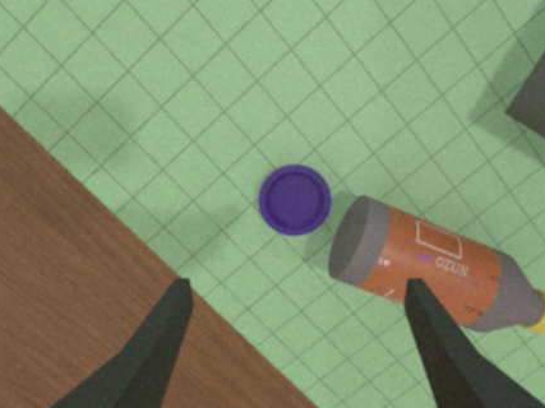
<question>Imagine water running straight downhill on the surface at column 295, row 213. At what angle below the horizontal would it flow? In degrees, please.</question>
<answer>0°.</answer>
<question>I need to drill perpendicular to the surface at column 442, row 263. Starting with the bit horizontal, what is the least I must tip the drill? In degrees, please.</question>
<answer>66°.</answer>
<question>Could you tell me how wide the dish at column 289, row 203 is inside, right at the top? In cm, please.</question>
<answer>4.3 centimetres.</answer>
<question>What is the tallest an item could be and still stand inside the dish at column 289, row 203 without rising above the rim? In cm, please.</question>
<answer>0.6 centimetres.</answer>
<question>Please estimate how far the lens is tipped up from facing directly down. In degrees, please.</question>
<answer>13°.</answer>
